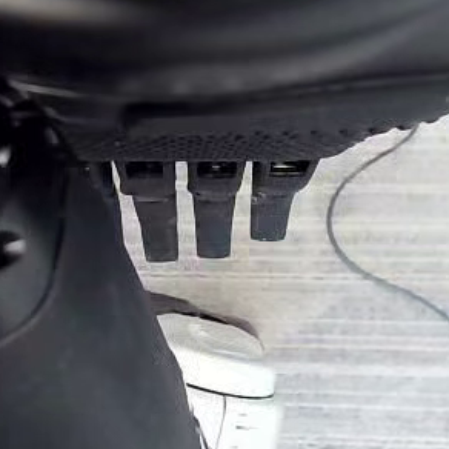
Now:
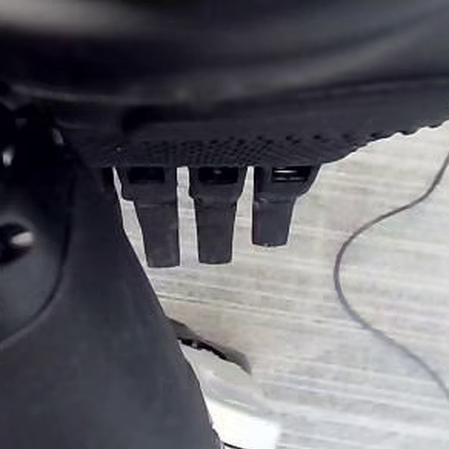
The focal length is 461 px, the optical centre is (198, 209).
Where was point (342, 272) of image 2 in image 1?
[335, 225]
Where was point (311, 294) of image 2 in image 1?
[307, 252]
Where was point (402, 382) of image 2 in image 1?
[411, 326]
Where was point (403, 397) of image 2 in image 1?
[415, 341]
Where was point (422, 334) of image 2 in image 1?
[425, 275]
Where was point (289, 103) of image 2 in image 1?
on the gripper
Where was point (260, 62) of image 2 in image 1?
on the gripper
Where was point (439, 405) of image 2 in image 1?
out of view
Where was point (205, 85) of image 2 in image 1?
on the gripper
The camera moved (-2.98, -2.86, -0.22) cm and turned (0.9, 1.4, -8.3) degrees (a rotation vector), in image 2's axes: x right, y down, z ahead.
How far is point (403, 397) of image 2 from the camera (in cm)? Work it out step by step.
Same point in image 1: (415, 341)
Lens distortion: small
Without the rotation = (415, 341) rotated by (-0.9, -1.4, 8.3) degrees = (381, 376)
Shift in x = 381 − 403 = -22 px
Pixels from centre = 381 − 198 = 183 px
Depth = (focal length × move right − pixels from centre × move ahead) / shift = (461 × (-2.98) − 183 × (-0.22)) / (-22) = (-1373.78 − (-40.26)) / (-22) = -1333.52 / (-22) = 60.6 cm
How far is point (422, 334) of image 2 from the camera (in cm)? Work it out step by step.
Same point in image 1: (425, 275)
Lens distortion: small
Without the rotation = (425, 275) rotated by (-0.9, -1.4, 8.3) degrees = (400, 313)
Shift in x = 400 − 422 = -22 px
Pixels from centre = 400 − 198 = 202 px
Depth = (focal length × move right − pixels from centre × move ahead) / shift = (461 × (-2.98) − 202 × (-0.22)) / (-22) = (-1373.78 − (-44.44)) / (-22) = -1329.34 / (-22) = 60.4 cm
